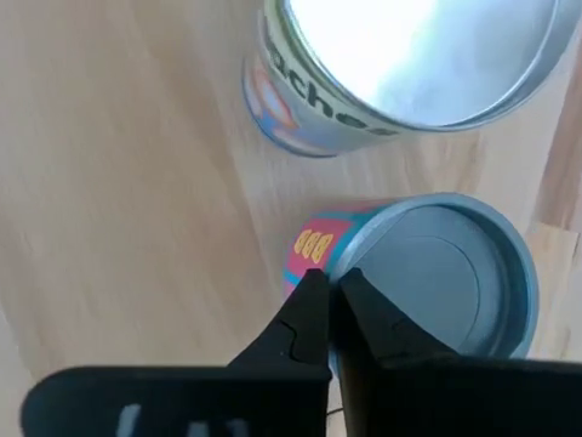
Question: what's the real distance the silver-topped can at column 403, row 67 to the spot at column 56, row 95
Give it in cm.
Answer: 13.1 centimetres

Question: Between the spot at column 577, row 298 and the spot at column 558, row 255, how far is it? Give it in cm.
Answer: 3.1 centimetres

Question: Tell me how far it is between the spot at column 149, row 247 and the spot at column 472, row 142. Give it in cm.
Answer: 18.0 centimetres

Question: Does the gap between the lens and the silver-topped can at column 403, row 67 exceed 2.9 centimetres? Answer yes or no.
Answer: yes

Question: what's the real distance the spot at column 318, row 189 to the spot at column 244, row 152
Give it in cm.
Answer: 3.4 centimetres

